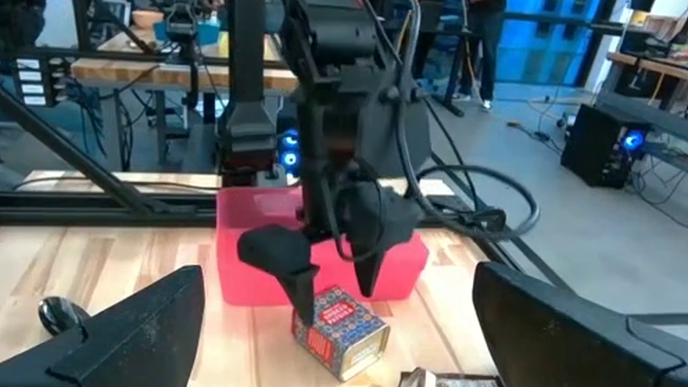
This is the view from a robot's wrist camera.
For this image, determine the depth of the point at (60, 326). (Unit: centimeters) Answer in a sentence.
From the viewpoint of this photo, the point at (60, 326) is 41.9 cm away.
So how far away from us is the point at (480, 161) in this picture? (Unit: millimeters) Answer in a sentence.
The point at (480, 161) has a depth from the camera of 3445 mm.
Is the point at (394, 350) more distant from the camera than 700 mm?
No
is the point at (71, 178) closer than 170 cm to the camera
Yes
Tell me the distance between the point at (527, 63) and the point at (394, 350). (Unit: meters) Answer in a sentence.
The Euclidean distance from the point at (527, 63) to the point at (394, 350) measures 5.444 m.
